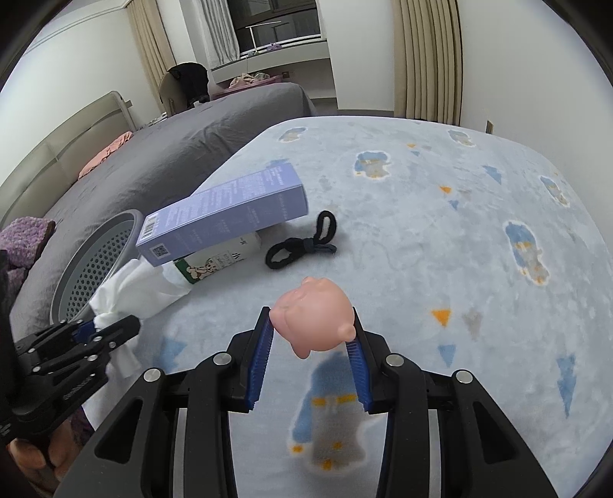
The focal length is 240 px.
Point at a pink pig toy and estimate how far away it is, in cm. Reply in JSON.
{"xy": [312, 318], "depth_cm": 9.3}
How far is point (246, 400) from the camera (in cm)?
6.5
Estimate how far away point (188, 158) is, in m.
0.573
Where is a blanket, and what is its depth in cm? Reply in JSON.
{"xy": [479, 249], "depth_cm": 18.2}
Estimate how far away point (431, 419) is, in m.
0.108
